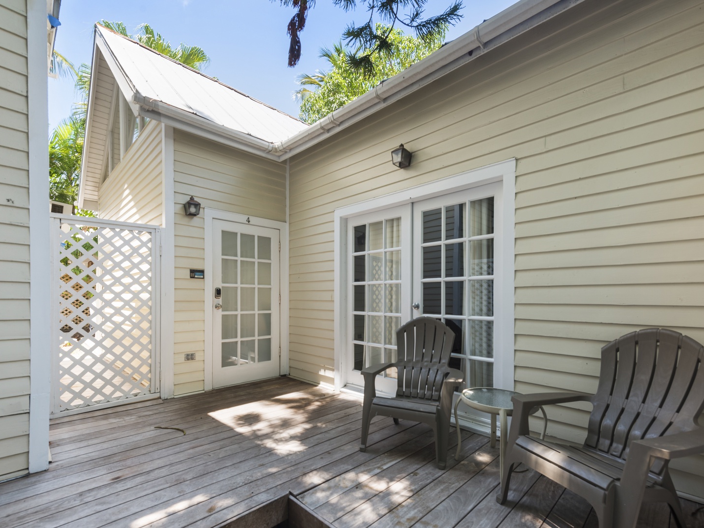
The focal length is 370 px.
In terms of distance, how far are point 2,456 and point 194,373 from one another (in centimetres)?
186

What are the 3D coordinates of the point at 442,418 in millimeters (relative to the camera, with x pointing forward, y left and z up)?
(2359, -581, -995)

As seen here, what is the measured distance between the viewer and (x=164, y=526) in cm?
175

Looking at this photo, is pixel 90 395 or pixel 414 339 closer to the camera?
pixel 414 339

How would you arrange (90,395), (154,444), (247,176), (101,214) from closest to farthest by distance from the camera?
(154,444), (90,395), (247,176), (101,214)

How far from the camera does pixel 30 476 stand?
2283mm

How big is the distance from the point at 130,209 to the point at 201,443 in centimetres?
380

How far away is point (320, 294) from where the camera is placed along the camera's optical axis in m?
4.41

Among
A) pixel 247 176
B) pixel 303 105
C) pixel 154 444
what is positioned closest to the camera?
pixel 154 444

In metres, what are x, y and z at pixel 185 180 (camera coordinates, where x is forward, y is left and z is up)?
(4.08, 1.83, 0.92)

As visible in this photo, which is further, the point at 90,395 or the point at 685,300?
the point at 90,395

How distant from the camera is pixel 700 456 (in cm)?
191

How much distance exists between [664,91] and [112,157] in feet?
23.4

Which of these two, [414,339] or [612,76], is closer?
[612,76]

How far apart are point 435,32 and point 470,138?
826mm

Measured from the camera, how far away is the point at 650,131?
6.95 ft

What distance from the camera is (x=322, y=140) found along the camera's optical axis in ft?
13.9

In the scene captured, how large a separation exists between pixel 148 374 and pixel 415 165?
3.43 metres

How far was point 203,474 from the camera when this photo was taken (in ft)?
7.42

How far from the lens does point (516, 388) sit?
2.66 metres

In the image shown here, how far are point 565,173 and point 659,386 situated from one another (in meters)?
1.38

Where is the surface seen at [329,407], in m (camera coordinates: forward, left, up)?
(3.56, 0.22, -1.38)

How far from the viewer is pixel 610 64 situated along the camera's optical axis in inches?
89.8
